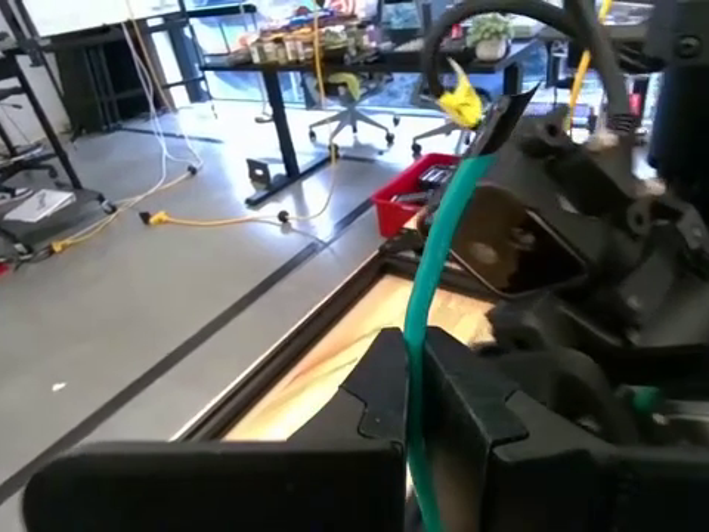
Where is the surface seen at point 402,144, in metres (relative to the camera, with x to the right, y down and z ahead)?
(0.337, -0.853, 3.350)

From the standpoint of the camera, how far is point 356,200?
2738mm

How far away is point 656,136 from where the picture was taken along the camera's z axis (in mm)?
166

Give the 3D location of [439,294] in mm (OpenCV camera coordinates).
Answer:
(99, 34, 557)

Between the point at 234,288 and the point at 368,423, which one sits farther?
the point at 234,288

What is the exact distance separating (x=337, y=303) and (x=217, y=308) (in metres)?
1.606

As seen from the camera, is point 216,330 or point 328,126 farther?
point 328,126

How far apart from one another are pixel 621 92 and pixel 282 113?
2.886 m

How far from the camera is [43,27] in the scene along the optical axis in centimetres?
332.9

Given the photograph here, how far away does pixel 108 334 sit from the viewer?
1.994 m

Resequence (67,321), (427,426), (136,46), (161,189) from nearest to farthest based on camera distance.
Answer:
1. (427,426)
2. (67,321)
3. (161,189)
4. (136,46)

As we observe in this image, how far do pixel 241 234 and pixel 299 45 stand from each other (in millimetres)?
1020

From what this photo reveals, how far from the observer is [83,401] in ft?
5.523

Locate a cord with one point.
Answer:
(412, 362)

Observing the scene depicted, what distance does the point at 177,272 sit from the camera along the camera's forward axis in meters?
2.338

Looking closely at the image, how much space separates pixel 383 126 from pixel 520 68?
1.631 m

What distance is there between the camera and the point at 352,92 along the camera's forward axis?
3325mm

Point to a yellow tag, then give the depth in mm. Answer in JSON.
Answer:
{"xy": [458, 107], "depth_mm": 162}

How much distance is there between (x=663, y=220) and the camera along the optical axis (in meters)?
0.147
